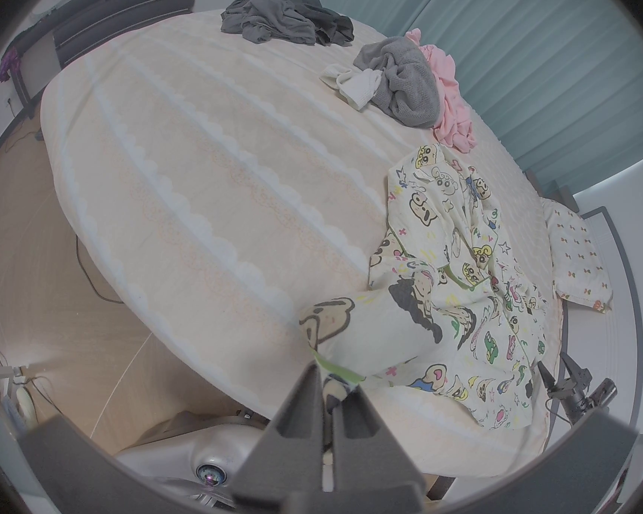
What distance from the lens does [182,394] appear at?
0.388 metres

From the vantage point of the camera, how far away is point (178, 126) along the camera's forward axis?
0.156 m

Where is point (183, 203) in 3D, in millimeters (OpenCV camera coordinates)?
(-116, -45, 140)

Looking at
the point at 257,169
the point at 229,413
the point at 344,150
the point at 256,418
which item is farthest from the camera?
the point at 229,413

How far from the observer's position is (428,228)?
0.196 m

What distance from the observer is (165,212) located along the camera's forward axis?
13.3 cm

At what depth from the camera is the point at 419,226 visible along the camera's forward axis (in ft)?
0.632

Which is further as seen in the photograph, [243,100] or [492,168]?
[492,168]

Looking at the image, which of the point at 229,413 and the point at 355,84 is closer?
the point at 355,84

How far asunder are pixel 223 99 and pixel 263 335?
0.271m

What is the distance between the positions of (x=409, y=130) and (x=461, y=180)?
0.133m

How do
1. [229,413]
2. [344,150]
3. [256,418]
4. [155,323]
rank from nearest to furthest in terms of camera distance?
[155,323] → [344,150] → [256,418] → [229,413]

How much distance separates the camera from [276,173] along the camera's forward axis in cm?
17.8

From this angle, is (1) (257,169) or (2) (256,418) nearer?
(1) (257,169)

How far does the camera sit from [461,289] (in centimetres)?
21.1

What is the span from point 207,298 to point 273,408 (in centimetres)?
10.2

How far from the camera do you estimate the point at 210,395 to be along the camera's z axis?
41.7 cm

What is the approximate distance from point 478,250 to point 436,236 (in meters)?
0.118

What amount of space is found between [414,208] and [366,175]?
6.9cm

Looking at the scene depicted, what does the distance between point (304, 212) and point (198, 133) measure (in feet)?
0.476

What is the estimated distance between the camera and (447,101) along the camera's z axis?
0.287 meters

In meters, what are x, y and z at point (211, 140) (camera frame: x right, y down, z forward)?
(-0.112, -0.119, 0.165)

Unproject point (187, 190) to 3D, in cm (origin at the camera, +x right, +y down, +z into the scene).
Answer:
(-11.6, -5.9, 14.4)
